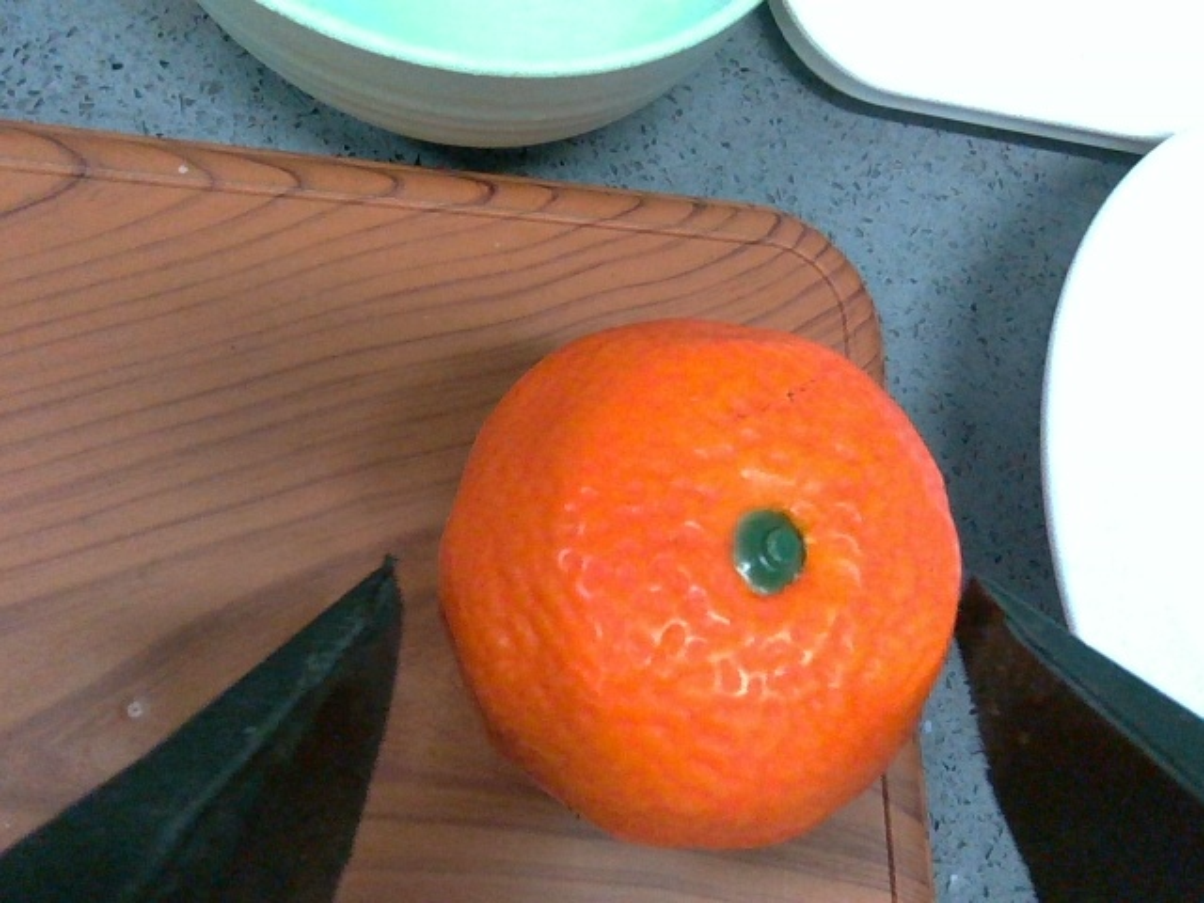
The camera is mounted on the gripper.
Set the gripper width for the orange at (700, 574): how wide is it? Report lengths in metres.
I'd put it at 0.062 metres.

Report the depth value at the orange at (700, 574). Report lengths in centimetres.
That's 7.8 centimetres.

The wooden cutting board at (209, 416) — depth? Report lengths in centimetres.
Roughly 13.7 centimetres from the viewpoint.

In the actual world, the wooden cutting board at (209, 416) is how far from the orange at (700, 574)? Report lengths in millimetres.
~103 millimetres

